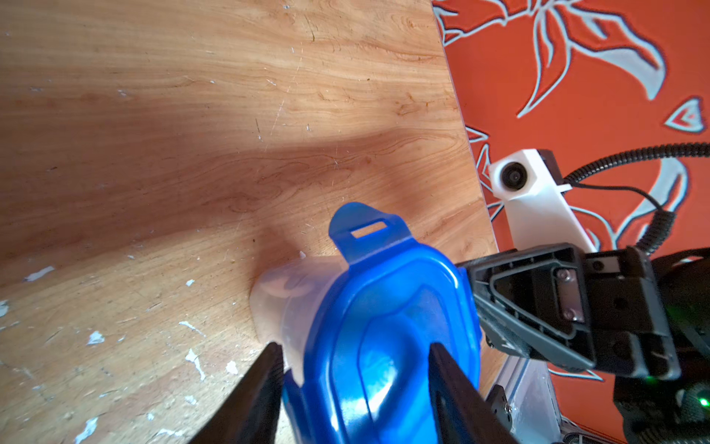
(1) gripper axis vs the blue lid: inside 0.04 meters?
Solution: yes
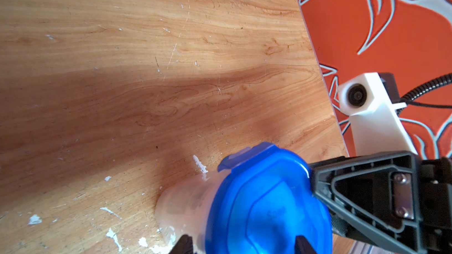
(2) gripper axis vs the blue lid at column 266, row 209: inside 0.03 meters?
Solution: yes
